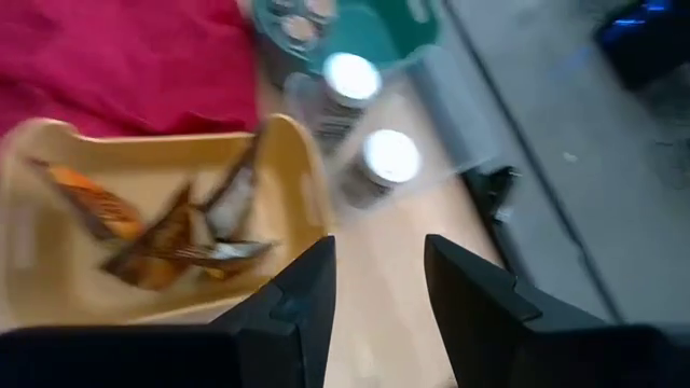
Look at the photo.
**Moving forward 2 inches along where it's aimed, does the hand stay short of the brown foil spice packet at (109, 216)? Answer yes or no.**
Yes

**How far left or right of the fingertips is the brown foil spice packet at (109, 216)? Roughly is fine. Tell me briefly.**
It comes to 6 inches left.

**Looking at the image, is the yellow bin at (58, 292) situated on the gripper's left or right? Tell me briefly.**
I'd say left.

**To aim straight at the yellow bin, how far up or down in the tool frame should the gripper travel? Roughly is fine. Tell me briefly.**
Just 4 inches down.

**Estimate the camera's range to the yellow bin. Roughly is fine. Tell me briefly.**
10 inches from the camera.

